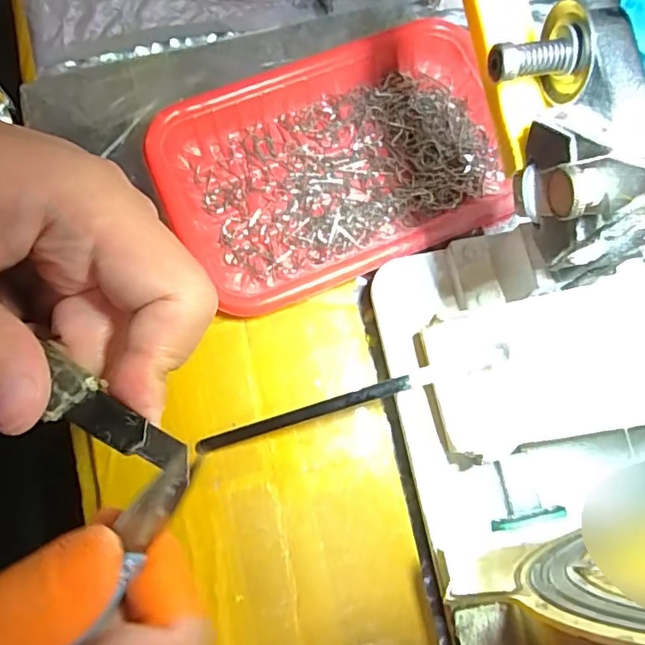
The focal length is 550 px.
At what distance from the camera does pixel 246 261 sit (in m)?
0.251

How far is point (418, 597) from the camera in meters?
0.221

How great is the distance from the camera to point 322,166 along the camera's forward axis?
0.864 feet

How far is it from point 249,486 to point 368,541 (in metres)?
0.053

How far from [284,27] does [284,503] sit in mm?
238

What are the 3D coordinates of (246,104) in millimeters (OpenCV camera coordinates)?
(-36, -103, 259)

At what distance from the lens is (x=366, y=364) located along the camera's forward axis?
246mm

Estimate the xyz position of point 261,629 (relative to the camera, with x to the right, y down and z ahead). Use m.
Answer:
(-0.024, 0.121, 0.217)

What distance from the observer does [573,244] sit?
0.444 feet

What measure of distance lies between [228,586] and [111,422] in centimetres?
10.9

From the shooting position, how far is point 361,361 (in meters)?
0.245

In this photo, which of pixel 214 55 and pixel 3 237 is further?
pixel 214 55

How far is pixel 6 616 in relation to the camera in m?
0.126

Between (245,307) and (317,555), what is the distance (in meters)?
0.106

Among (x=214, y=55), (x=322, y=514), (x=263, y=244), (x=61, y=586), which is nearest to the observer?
(x=61, y=586)

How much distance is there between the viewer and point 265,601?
8.62 inches

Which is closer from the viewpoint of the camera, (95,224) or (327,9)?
(95,224)

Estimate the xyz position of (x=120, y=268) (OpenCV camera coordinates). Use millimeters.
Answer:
(-54, -15, 146)

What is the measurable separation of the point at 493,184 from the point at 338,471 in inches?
6.05

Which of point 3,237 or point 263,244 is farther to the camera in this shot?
point 263,244

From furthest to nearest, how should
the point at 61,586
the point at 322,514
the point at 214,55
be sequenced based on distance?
the point at 214,55 → the point at 322,514 → the point at 61,586

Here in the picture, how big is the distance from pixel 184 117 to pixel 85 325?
132mm

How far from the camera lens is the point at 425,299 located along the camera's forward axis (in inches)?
9.14
